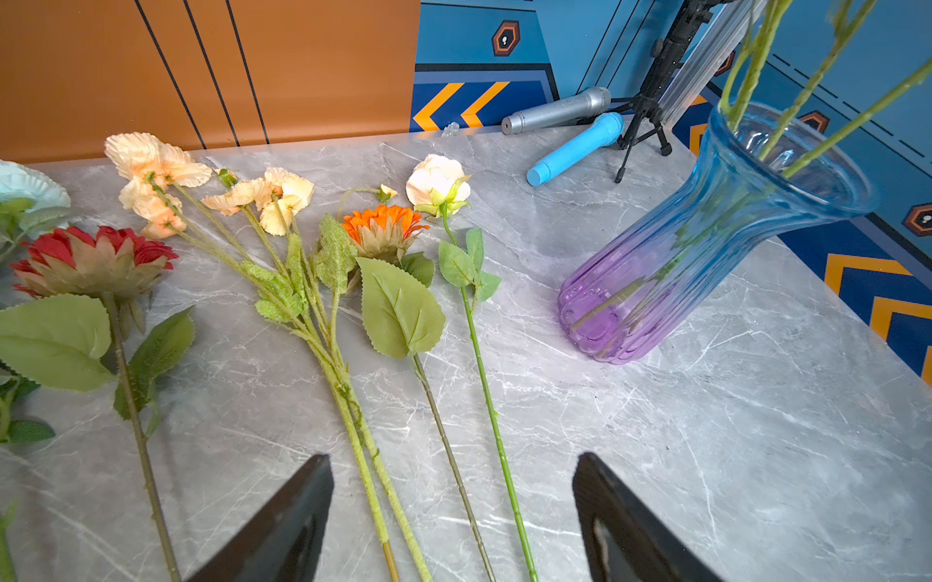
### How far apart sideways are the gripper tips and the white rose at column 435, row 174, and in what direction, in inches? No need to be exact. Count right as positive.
-1

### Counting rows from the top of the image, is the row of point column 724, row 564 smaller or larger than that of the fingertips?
larger

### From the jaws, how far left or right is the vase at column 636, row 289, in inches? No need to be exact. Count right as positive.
+6

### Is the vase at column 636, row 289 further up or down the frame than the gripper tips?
up

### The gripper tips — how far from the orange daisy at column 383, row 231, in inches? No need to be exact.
9

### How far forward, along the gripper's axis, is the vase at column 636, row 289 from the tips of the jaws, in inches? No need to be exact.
7

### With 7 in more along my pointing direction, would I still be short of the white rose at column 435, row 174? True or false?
true

